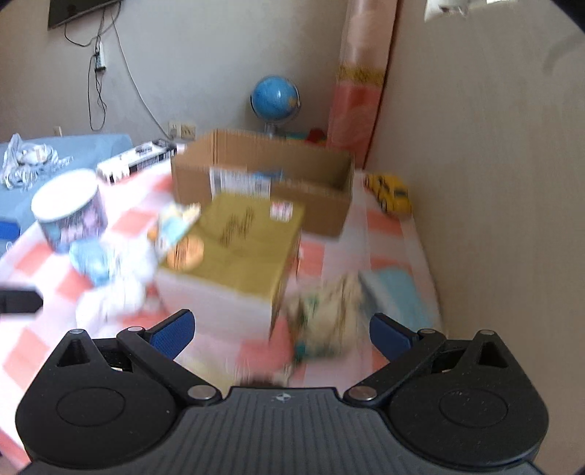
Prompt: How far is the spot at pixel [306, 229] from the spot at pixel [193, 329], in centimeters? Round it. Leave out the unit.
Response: 23

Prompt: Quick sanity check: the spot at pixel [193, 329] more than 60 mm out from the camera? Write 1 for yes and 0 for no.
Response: 1

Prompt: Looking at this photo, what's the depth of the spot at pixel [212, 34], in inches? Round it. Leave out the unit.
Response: 38

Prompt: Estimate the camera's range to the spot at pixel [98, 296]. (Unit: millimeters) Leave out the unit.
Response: 191

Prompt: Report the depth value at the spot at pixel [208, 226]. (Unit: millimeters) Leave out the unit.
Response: 230

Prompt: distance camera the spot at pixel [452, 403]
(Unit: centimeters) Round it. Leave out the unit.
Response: 5

